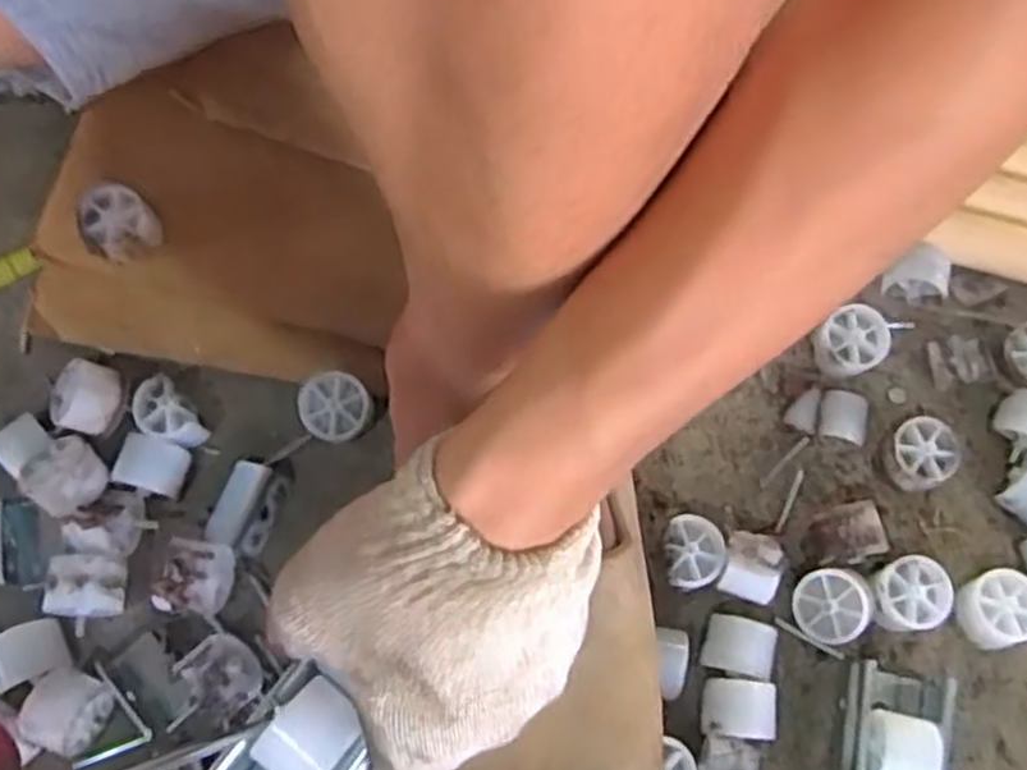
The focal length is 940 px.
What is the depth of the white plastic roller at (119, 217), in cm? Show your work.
Opposite edges: (76, 222), (161, 222)
Real size ≈ 4.4 cm
Size in pixels = 161 - 76 = 85 px
Depth = focal length × real size / size in pixels = 940 × 4.4 / 85 = 48.7 cm
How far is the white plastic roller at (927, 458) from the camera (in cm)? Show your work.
Opposite edges: (884, 456), (962, 456)
Real size ≈ 4.0 cm
Size in pixels = 962 - 884 = 78 px
Depth = focal length × real size / size in pixels = 940 × 4.0 / 78 = 48.2 cm
